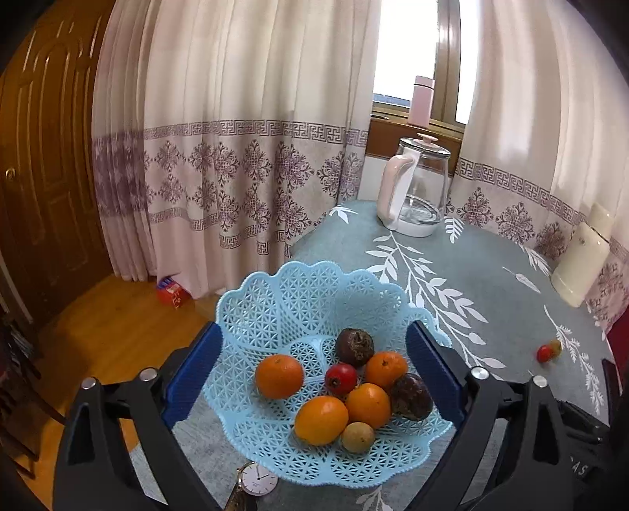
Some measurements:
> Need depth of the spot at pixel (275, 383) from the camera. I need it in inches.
6in
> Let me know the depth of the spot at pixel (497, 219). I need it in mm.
555mm
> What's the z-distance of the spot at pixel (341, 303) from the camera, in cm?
26cm
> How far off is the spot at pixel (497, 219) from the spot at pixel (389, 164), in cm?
45cm
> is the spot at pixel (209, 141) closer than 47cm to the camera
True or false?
False
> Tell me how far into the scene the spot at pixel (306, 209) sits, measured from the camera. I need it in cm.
72cm
